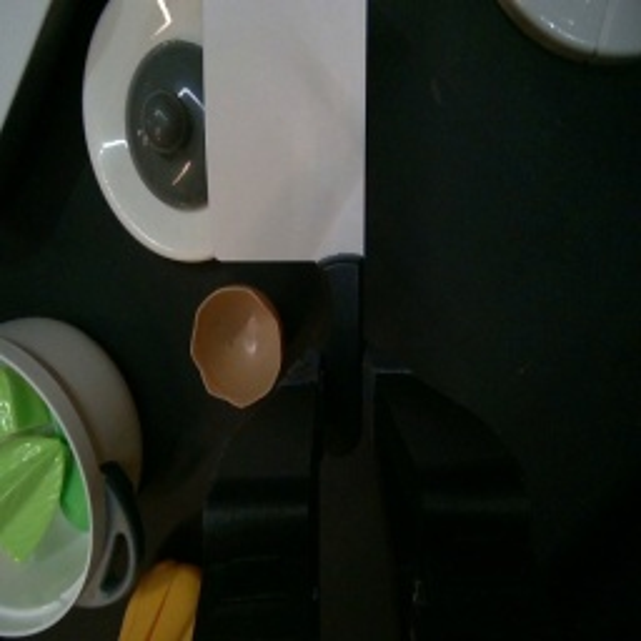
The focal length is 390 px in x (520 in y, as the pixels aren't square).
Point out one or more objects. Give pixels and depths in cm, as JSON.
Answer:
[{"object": "small wooden bowl", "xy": [239, 346], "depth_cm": 19.0}, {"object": "white pot lid", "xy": [156, 131], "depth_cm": 16.1}]

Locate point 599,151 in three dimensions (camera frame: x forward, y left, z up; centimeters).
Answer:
(17.1, -12.3, 5.6)

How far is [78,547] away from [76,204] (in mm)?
131

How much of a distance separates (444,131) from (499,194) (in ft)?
0.110

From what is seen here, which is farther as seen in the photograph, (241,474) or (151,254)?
(151,254)

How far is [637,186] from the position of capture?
0.561 ft

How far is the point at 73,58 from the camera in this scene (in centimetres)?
18.0

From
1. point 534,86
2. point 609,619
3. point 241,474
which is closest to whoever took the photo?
point 241,474

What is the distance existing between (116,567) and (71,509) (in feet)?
0.108

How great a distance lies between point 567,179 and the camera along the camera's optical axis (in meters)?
0.175

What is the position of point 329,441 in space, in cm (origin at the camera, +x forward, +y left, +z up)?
(12.2, -0.3, -2.8)

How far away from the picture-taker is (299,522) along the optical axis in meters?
0.072

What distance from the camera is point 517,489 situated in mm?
73

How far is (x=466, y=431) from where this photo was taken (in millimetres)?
85

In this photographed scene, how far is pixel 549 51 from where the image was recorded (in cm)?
16.8

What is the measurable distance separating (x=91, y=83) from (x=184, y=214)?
0.059 meters

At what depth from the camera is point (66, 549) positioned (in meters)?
0.198
